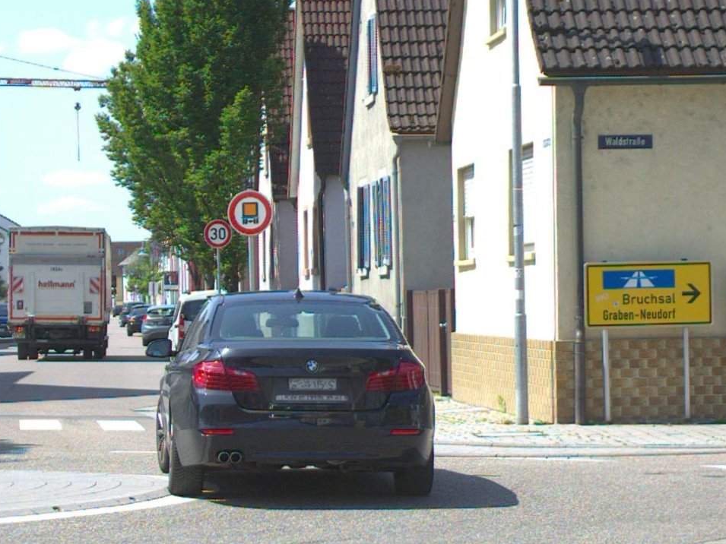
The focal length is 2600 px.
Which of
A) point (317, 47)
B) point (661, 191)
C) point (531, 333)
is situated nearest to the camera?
point (661, 191)

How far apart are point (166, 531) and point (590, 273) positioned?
12.9 metres

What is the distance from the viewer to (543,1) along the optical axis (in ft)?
101

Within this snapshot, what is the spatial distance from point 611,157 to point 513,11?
5.07m

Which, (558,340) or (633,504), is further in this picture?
(558,340)

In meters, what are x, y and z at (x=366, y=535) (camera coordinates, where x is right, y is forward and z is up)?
(0.02, 15.87, -1.60)

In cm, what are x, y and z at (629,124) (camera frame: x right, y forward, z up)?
(290, 2851, 160)

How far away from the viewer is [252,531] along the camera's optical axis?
16194mm

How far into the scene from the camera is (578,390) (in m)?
28.4

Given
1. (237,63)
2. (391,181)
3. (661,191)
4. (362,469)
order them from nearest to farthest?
1. (362,469)
2. (661,191)
3. (391,181)
4. (237,63)

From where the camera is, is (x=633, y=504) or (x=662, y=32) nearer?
(x=633, y=504)

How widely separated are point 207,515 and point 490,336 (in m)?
18.1

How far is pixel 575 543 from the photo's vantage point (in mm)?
15401

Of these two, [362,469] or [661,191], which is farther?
[661,191]

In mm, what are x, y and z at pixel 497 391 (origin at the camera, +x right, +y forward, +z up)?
(1768, 34178, -1564)

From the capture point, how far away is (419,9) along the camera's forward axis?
43746 millimetres

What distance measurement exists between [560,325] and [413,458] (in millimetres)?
12447

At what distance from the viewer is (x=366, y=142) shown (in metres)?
55.5

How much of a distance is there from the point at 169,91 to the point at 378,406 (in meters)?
39.4

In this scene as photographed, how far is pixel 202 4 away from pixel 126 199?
14.2 metres

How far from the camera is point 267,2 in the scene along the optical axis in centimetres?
5454

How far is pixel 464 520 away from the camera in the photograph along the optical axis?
16.9m

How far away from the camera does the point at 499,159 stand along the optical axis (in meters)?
33.9
